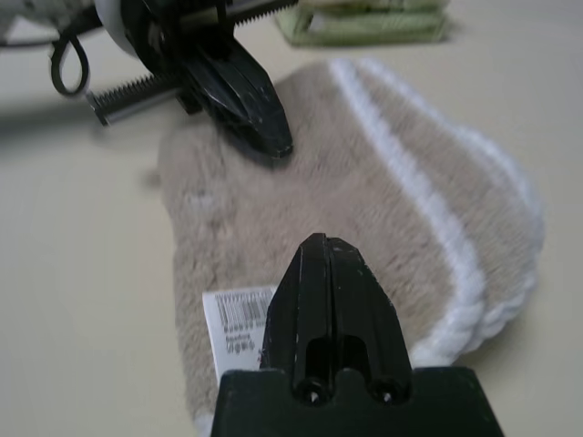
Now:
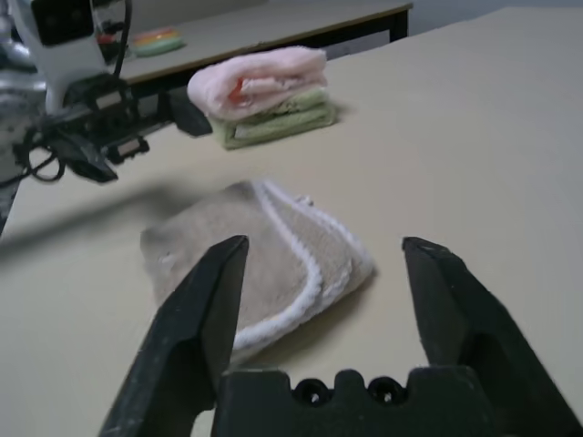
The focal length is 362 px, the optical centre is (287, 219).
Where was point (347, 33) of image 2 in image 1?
out of view
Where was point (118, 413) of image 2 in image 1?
on the gripper
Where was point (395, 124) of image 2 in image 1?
[531, 59]
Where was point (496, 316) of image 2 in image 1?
on the gripper
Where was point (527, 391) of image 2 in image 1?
on the gripper
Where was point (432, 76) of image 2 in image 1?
out of view
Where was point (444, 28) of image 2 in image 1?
out of view
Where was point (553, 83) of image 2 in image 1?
out of view
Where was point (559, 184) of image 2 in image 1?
out of view
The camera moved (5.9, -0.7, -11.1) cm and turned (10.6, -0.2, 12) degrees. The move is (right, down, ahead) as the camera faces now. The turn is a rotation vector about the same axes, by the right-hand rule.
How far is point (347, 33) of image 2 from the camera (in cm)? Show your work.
In image 1: out of view, so can't triangulate
Depth by eye ≈ 118.9 cm
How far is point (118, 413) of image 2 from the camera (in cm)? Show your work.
In image 1: it moves with the camera, so can't triangulate
Depth by eye ≈ 6.1 cm
